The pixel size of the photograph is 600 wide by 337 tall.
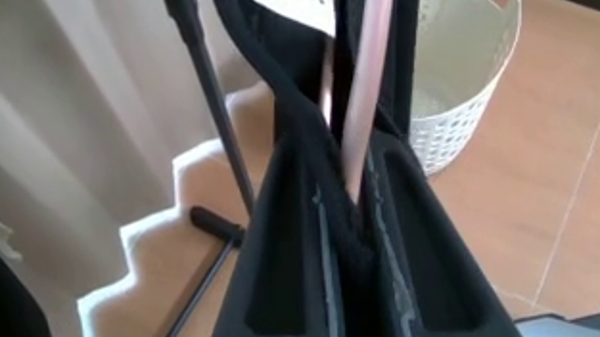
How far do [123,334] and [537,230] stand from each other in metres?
0.915

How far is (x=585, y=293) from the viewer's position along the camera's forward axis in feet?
4.176

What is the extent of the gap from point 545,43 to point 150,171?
3.346 ft

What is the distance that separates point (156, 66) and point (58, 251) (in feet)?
1.317

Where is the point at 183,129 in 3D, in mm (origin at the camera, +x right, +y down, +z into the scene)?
(-251, -85, 1330)

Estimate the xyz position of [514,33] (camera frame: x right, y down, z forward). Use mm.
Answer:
(402, -255, 1173)

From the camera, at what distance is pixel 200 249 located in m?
1.390

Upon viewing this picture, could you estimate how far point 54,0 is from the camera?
2.773 feet

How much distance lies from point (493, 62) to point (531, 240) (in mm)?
390

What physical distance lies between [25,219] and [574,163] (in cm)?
115.0

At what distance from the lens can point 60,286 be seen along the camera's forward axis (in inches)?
48.85

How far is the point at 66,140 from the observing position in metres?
1.027

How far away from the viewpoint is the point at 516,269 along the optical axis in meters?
1.312

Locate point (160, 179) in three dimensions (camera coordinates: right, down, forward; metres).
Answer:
(-0.303, 0.021, 1.344)

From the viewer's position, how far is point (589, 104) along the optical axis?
1483 millimetres

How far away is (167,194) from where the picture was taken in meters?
1.400

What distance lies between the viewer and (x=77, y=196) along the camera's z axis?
3.723 feet

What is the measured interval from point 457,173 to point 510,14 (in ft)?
1.247
